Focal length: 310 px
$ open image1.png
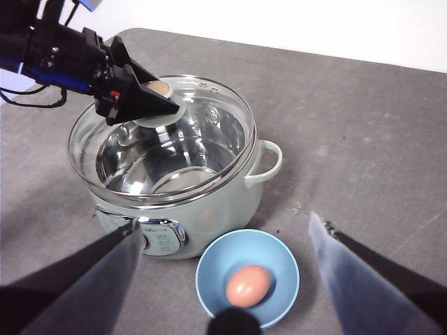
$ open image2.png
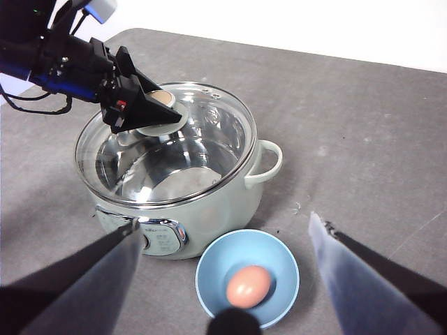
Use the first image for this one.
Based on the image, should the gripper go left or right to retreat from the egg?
left

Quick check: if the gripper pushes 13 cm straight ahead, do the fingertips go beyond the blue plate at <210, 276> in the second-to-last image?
No

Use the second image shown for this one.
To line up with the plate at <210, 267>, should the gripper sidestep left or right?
left

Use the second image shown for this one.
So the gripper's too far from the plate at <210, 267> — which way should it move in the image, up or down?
down

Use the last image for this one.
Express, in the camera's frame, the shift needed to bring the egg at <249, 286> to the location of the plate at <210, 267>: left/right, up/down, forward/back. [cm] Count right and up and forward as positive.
(-4.8, +1.4, +2.3)

